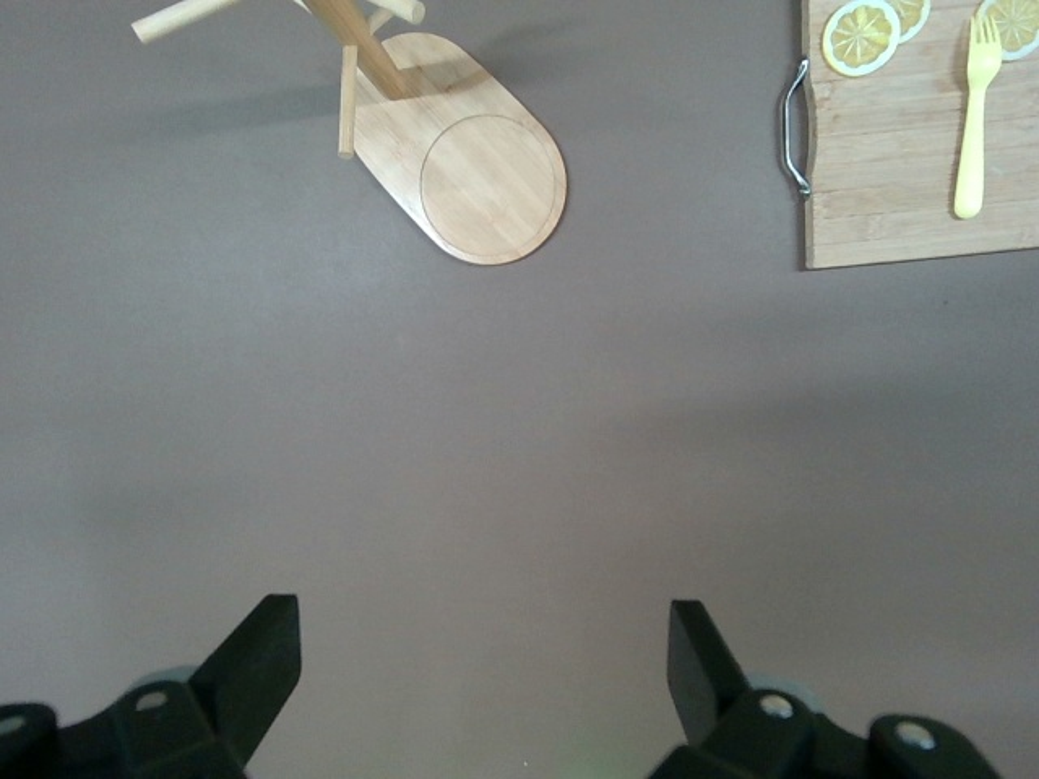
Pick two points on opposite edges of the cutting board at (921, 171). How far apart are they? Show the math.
Physical span ≈ 18.2 cm
Endpoints: (920, 33), (923, 257)
Apparent span = √((923 − 920)² + (257 − 33)²) = 224 px
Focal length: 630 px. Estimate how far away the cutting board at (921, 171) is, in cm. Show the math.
Depth = focal length × physical span / apparent span = 630 × 18.2 / 224 = 51.2 cm
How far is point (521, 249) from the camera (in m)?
0.561
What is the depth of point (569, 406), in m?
0.595
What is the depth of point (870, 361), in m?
0.582
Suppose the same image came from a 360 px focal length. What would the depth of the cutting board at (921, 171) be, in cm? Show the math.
Depth = focal length × physical span / apparent span = 360 × 18.2 / 224 = 29.2 cm
